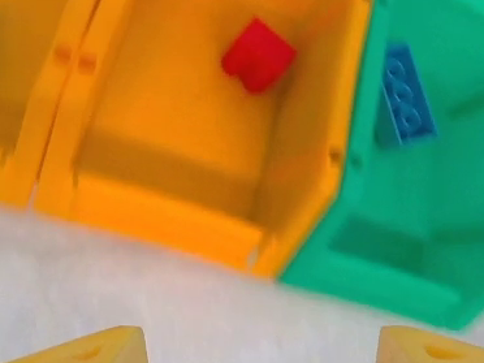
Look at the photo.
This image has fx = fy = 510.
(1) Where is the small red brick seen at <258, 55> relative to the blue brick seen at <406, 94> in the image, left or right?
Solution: Left
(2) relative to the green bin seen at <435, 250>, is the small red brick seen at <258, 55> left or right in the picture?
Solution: Left
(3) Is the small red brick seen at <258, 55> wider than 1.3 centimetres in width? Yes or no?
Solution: Yes
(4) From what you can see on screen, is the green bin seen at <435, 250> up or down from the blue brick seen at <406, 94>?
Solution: Down
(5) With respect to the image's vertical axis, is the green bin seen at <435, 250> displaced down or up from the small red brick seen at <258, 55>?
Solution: Down
